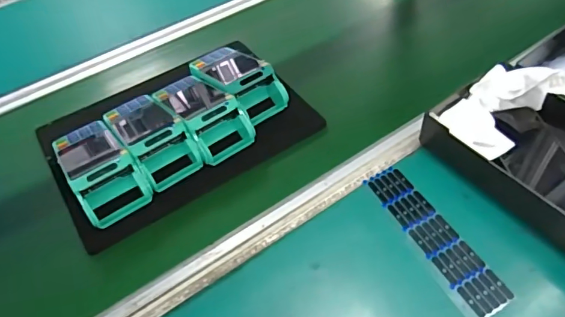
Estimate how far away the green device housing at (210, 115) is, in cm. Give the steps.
Endpoints: (180, 79), (238, 152)
Real size ≈ 13.0 cm
Size in pixels = √((238 - 180)² + (152 - 79)²) = 93 px
Focal length ≈ 440 px
Depth = focal length × real size / size in pixels = 440 × 13.0 / 93 = 61.5 cm
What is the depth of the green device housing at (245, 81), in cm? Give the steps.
Endpoints: (210, 52), (282, 111)
Real size ≈ 13.8 cm
Size in pixels = √((282 - 210)² + (111 - 52)²) = 93 px
Depth = focal length × real size / size in pixels = 440 × 13.8 / 93 = 65.3 cm
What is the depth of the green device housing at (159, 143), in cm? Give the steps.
Endpoints: (129, 101), (184, 178)
Real size ≈ 12.8 cm
Size in pixels = √((184 - 129)² + (178 - 101)²) = 95 px
Depth = focal length × real size / size in pixels = 440 × 12.8 / 95 = 59.3 cm
